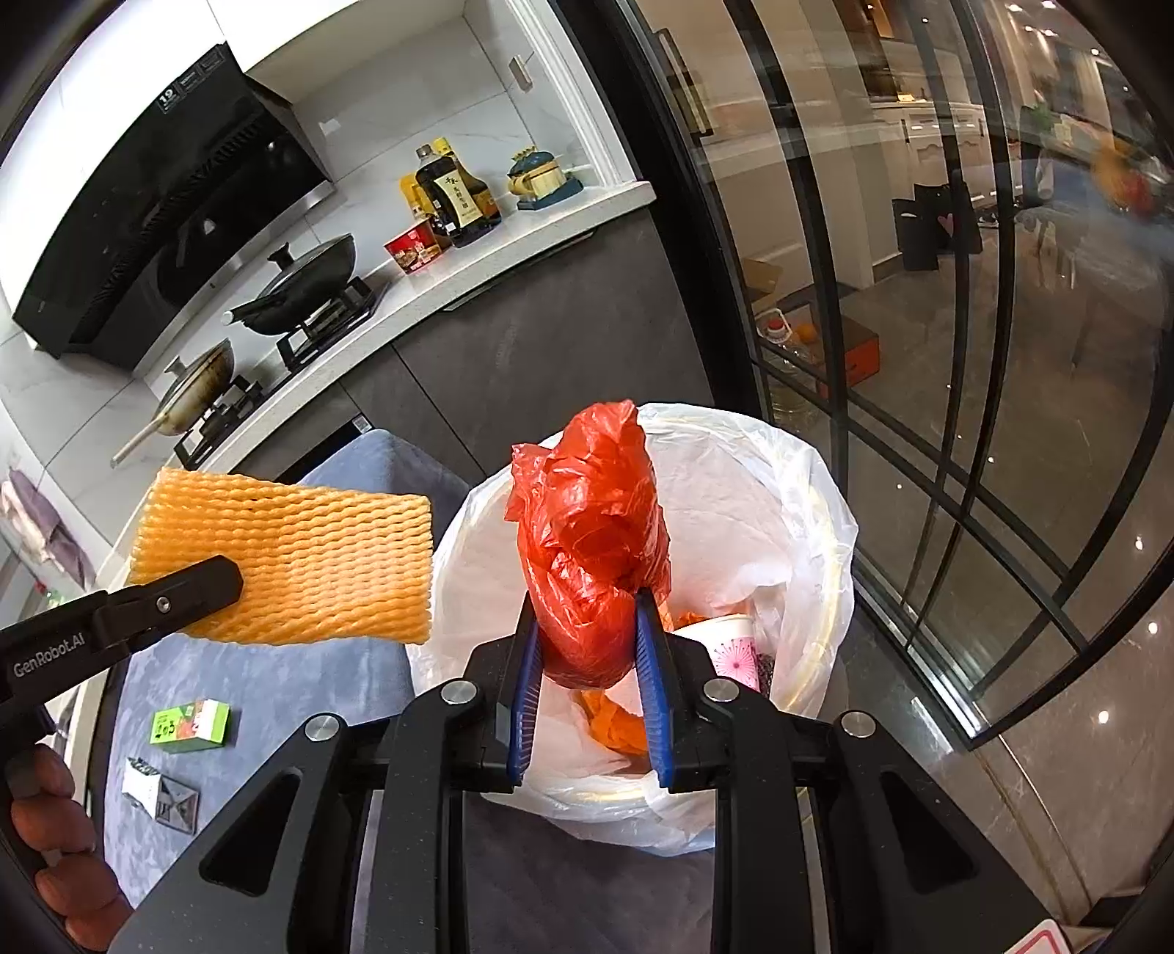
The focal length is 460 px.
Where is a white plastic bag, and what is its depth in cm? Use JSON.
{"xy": [760, 521], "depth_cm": 30.0}
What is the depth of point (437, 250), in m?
0.956
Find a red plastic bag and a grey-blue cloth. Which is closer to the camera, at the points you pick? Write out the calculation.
Red plastic bag: pixel (593, 538), depth ~ 10.9 cm
Grey-blue cloth: pixel (275, 687), depth ~ 26.9 cm
Compare the depths: 10.9 < 26.9
Answer: red plastic bag
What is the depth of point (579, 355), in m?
0.822
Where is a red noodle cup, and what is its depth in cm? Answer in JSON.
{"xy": [413, 249], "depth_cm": 90.9}
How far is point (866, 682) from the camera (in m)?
0.721
